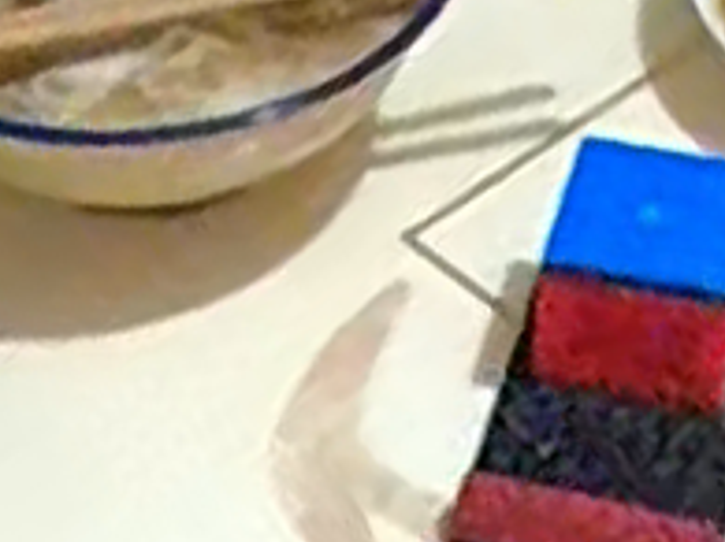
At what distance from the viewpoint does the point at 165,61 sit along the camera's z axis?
556mm

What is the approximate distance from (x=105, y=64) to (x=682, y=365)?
0.161 meters

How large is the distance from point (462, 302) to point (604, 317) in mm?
61

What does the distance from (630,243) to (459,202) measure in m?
0.094

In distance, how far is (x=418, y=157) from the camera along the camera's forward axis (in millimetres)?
626

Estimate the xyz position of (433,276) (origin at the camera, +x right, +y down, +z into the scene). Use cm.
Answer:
(1.9, 0.1, 59.2)

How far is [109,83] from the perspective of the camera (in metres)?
0.552

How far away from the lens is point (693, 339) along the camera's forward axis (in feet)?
1.778

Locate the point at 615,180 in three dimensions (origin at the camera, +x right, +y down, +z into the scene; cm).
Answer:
(6.2, -2.2, 54.5)

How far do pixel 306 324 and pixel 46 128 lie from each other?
0.308 feet

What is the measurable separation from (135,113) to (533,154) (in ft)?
0.425

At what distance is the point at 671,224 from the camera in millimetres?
542

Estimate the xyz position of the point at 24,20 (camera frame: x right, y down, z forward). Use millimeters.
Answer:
(-85, -63, 557)

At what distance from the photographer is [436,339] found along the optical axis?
1.915ft

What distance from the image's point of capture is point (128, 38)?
1.828 ft

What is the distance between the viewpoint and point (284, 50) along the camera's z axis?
0.565m

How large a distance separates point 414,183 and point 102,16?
0.355 feet

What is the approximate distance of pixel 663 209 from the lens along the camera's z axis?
0.543 meters
